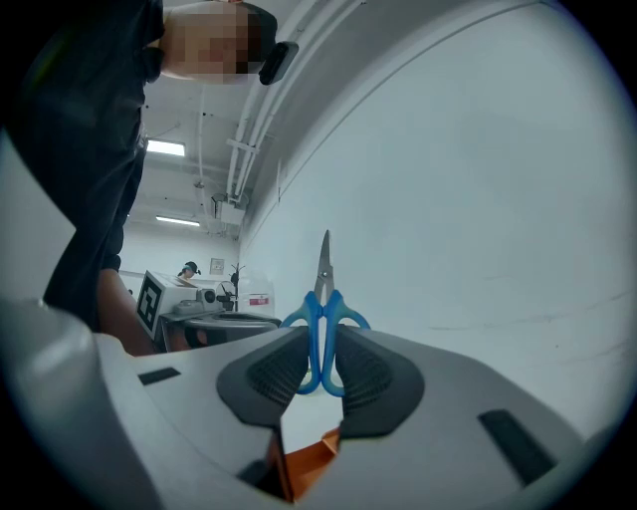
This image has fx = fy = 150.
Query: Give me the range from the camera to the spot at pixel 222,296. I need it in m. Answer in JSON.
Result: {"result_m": 3.2}
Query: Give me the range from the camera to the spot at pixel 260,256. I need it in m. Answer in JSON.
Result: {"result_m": 1.9}
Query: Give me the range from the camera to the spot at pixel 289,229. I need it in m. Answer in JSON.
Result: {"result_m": 1.2}
